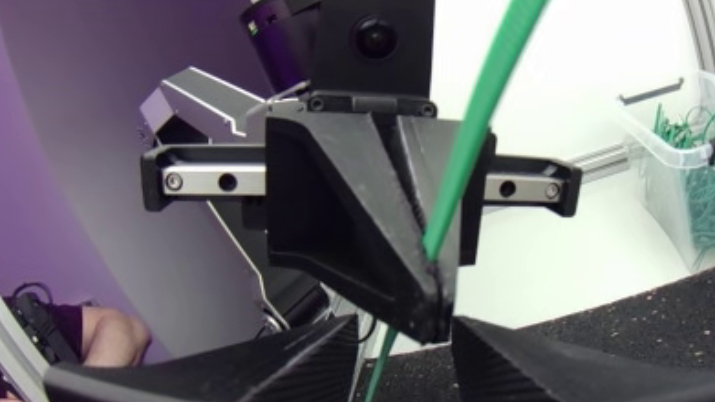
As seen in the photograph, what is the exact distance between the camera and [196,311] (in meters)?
1.542

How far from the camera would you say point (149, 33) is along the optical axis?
1.243 metres

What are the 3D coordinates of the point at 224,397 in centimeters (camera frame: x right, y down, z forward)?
(-1.7, 2.3, 4.5)

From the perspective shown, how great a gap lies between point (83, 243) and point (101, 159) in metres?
0.301

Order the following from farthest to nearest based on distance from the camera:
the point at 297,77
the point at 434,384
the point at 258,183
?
1. the point at 434,384
2. the point at 297,77
3. the point at 258,183

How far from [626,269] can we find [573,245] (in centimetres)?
10.9

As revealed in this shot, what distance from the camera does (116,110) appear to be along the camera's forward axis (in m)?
1.265

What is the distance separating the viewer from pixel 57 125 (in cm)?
111.5

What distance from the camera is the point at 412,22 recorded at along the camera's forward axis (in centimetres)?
15.3

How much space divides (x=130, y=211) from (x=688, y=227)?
5.207 ft

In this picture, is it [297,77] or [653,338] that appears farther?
[653,338]

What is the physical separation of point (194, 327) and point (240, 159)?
158.3 centimetres

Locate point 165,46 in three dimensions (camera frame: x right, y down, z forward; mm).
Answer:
(-696, -546, 1300)

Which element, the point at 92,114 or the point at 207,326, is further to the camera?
the point at 207,326

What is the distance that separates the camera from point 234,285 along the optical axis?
5.808 ft

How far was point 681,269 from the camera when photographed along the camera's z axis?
0.384 meters

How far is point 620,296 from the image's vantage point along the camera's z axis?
0.407 meters

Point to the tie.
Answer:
[496, 61]
